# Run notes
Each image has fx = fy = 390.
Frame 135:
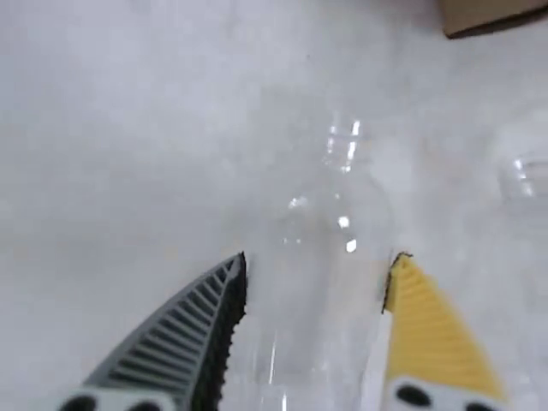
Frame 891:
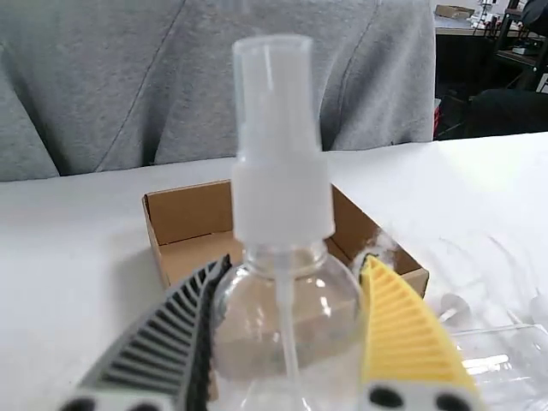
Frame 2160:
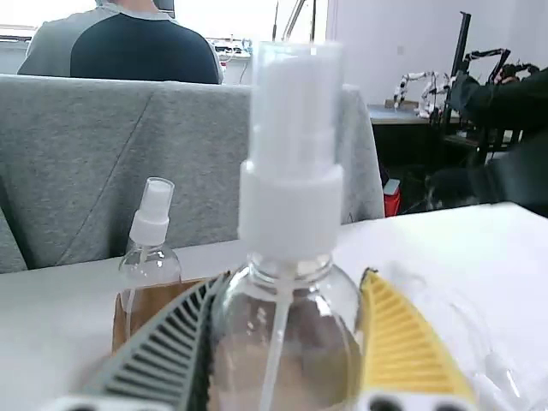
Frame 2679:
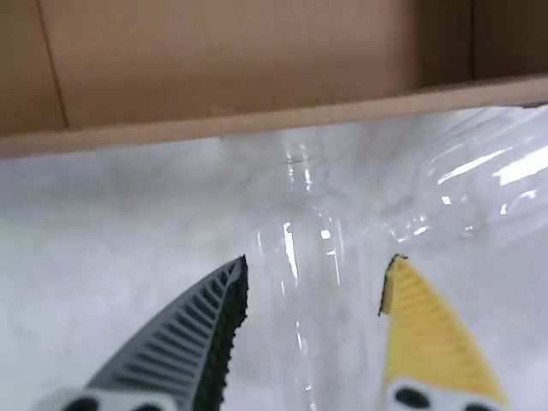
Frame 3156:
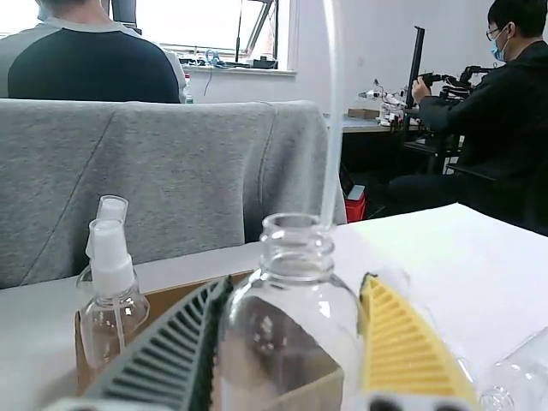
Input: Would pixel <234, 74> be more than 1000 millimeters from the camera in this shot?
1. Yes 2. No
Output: 1.
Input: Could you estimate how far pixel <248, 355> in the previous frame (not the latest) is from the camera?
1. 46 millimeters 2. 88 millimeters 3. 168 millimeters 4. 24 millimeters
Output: 3.
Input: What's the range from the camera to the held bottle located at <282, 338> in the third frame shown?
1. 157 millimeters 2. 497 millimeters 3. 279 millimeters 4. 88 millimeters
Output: 4.
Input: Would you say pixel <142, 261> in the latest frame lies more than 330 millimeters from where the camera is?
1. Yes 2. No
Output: 1.
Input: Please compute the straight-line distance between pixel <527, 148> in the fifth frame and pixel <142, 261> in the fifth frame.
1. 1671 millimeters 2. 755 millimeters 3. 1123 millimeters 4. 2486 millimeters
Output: 1.
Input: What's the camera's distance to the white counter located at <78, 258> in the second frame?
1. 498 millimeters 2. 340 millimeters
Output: 2.
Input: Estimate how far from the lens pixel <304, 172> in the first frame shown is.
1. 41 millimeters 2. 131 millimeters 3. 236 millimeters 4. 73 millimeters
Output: 2.
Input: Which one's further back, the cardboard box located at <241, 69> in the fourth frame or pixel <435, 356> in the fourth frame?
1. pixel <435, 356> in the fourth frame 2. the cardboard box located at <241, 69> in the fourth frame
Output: 2.
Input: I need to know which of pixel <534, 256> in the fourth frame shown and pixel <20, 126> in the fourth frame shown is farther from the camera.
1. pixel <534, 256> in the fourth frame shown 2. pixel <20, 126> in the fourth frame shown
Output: 1.
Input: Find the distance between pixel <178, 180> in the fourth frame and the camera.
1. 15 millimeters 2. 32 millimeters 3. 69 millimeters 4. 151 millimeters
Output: 4.
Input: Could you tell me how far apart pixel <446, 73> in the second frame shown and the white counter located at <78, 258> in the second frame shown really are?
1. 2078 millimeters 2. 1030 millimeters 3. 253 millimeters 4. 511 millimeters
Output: 1.
